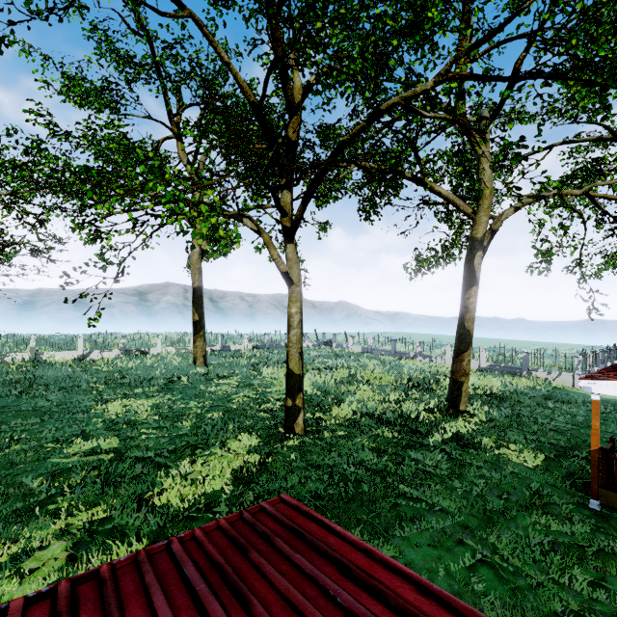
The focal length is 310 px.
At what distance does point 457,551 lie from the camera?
242 inches

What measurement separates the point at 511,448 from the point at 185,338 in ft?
147

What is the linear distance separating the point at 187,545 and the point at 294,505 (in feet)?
2.42

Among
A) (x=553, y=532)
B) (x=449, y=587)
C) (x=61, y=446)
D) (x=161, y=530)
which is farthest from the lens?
(x=61, y=446)

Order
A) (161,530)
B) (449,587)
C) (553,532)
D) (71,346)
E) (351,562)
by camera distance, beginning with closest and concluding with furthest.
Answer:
(351,562), (449,587), (161,530), (553,532), (71,346)

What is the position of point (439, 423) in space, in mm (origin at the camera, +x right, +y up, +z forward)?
(5389, -4753, 12727)

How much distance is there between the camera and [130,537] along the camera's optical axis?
19.7 ft

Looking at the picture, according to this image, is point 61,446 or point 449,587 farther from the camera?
point 61,446

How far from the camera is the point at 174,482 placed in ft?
27.0

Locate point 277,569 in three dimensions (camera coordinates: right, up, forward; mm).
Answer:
(-167, -1387, 1641)

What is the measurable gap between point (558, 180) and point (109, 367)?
44.0m

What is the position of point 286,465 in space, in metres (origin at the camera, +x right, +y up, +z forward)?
(-0.67, -4.81, 9.47)

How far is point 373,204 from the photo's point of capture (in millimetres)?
15133

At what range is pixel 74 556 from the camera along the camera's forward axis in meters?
5.75

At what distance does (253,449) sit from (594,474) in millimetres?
9463

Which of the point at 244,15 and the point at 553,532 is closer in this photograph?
the point at 553,532

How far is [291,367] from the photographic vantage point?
1223 centimetres

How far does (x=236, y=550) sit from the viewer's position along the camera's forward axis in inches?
71.3

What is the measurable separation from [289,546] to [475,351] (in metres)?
49.3

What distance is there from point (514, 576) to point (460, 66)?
19669 mm

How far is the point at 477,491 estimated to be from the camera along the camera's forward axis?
8312 millimetres

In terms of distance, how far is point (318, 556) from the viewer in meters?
1.72

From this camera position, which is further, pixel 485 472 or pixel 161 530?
pixel 485 472
